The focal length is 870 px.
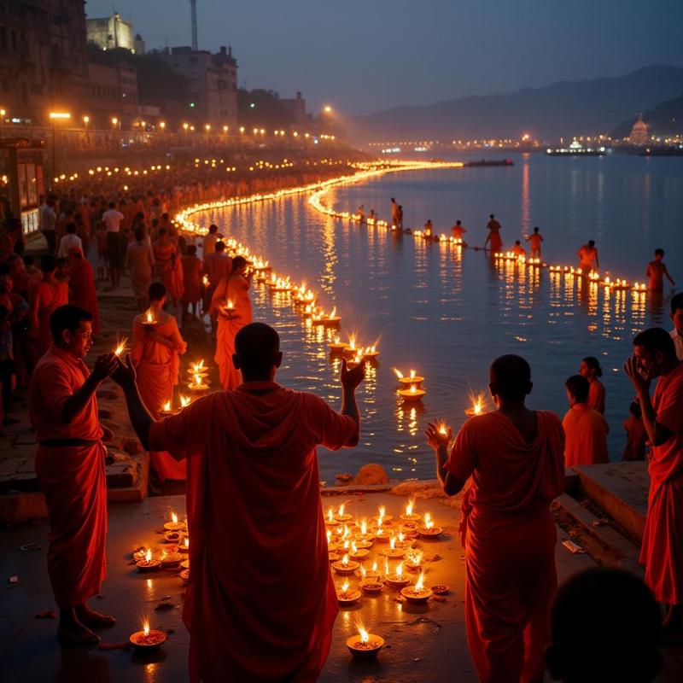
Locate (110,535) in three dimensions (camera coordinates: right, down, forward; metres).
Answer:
(-1.76, 1.48, 6.68)

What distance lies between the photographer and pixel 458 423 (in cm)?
1115

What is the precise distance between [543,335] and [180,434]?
13.8 meters

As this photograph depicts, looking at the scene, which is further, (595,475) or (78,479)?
(595,475)

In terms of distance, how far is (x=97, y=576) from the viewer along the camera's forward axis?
16.6ft

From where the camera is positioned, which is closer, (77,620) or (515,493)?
(515,493)

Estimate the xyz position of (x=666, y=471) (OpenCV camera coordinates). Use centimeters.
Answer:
(181, 72, 486)

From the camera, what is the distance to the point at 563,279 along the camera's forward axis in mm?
24281

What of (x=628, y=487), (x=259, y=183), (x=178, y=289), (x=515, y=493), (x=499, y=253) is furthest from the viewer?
(x=259, y=183)

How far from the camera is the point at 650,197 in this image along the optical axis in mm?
68875

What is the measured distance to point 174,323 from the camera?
8.52 meters

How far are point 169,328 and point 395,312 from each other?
11.1m

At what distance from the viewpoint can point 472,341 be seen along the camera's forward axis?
16141 mm

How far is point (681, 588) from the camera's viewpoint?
4883 millimetres

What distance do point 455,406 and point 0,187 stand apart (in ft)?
54.6

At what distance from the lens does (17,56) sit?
51844 mm

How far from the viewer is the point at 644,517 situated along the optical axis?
629cm

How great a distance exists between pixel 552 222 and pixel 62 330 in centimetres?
4647

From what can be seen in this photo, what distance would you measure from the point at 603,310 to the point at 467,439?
16345 millimetres

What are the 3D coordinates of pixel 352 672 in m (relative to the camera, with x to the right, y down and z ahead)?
(0.06, 1.81, 4.78)

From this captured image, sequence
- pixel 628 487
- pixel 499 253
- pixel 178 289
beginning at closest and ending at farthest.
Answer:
pixel 628 487 → pixel 178 289 → pixel 499 253

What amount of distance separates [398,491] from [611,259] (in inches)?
1065

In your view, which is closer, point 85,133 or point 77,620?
point 77,620
